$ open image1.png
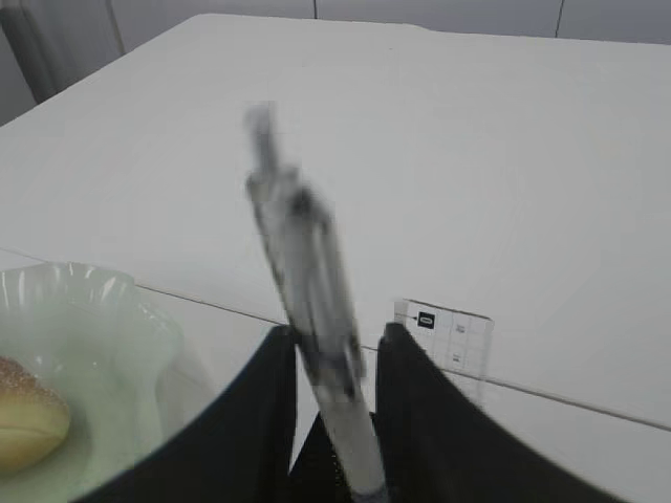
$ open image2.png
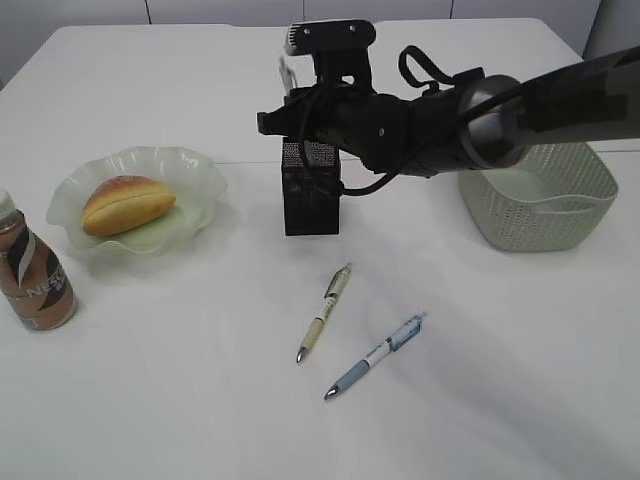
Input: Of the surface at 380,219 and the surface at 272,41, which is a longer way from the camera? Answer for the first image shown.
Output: surface at 272,41
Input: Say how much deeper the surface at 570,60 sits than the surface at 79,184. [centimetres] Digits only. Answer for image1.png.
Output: 14.1
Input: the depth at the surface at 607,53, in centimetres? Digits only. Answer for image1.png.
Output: 67.3
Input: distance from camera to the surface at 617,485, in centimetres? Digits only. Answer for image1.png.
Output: 25.9
